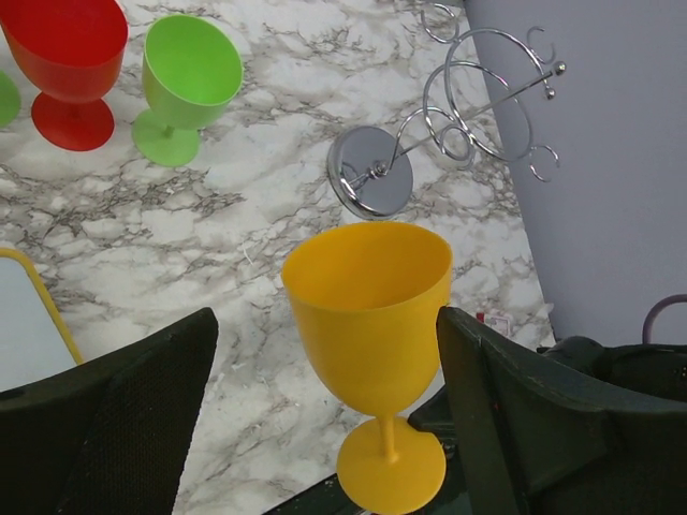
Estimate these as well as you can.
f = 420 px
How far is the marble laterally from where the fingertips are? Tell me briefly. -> Just about 22.5 centimetres to the left.
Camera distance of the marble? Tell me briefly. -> It's roughly 46.7 centimetres from the lens.
